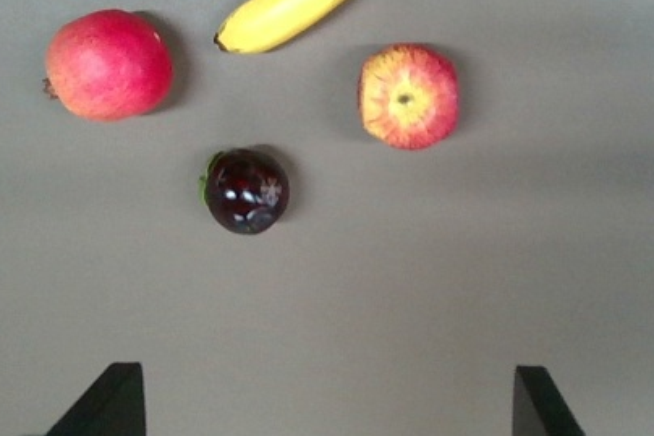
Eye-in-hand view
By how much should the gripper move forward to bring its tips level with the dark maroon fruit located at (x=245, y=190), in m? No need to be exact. That'd be 0.27 m.
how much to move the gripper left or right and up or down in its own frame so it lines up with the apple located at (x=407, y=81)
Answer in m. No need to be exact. You'd move 0.03 m right and 0.09 m up.
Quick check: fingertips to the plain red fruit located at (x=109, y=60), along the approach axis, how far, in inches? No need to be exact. Looks like 10 in.
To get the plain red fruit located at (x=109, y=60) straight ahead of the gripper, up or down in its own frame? Shift up.
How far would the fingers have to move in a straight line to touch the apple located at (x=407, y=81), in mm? Roughly 259 mm.
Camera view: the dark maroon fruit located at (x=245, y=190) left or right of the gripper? From what I can see, left.
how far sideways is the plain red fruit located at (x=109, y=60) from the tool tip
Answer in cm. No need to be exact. Maybe 15 cm left.
